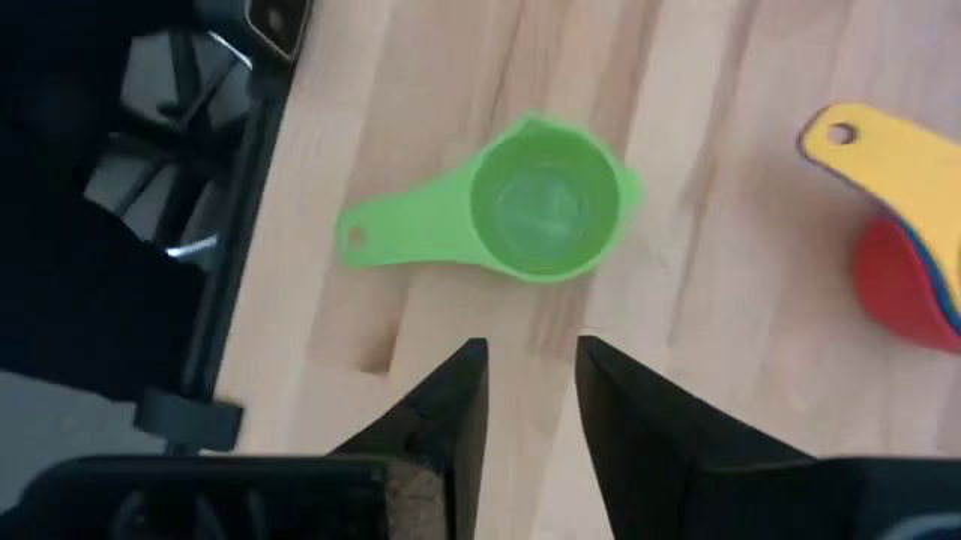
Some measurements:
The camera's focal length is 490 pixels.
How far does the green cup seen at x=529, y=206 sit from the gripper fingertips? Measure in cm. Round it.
15 cm
